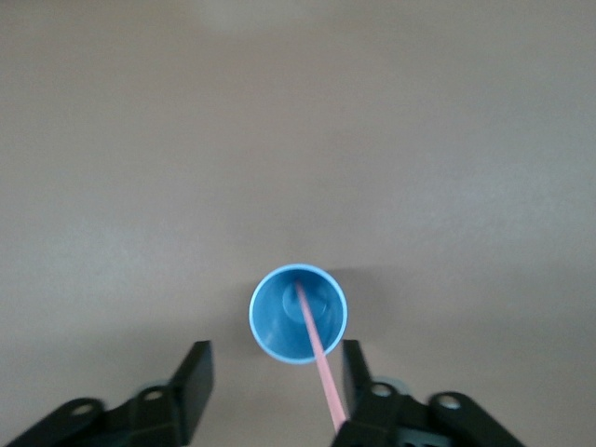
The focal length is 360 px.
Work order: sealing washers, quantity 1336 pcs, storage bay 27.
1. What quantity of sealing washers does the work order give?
The work order gives a quantity of 1336 pcs.
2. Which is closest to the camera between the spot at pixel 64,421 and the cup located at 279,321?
the spot at pixel 64,421
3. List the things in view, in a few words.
Blue cup, pink stick, black gripper fingers
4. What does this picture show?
A blue cup with a thin pink stick in it is on a plain greyish surface, with two black gripper fingers at the bottom of the view.
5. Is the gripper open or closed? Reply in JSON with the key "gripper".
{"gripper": "open"}
